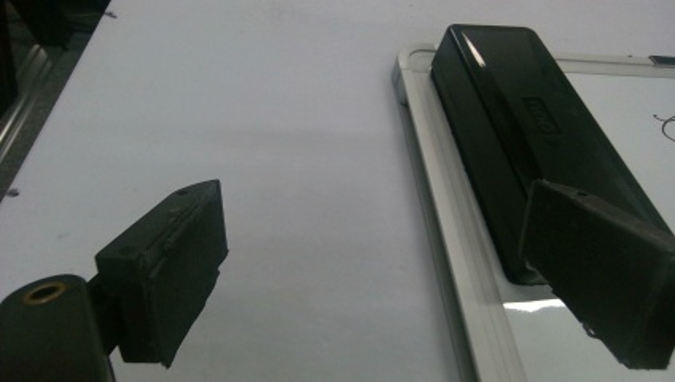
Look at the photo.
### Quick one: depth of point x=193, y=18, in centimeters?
Approximately 21.1 cm.

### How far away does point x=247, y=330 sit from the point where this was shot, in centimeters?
Close to 12.2 cm.

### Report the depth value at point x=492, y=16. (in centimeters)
Depth: 25.7 cm.

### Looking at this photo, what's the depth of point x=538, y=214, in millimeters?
It's about 90 mm away.

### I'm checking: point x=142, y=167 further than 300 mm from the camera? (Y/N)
N

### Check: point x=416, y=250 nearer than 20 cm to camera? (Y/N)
Y

